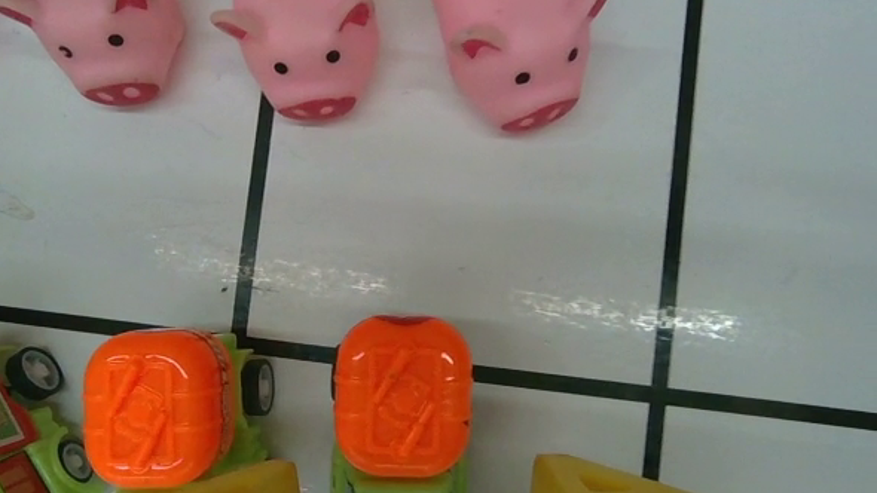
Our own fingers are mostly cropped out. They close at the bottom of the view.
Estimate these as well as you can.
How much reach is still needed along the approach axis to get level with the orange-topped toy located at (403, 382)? That'd be 16 millimetres.
